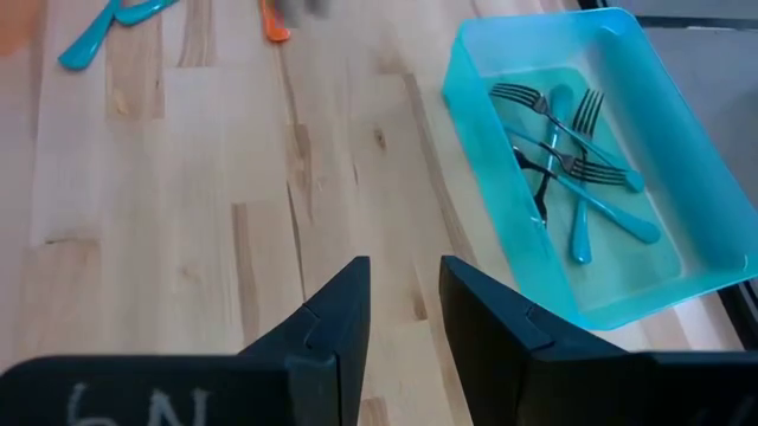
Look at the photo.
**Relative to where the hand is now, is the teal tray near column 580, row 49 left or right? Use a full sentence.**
With the gripper as reference, the teal tray sits to the right.

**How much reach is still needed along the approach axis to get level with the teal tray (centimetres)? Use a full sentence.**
The fingertips would draw even with the teal tray after a forward move of 32.9 centimeters.

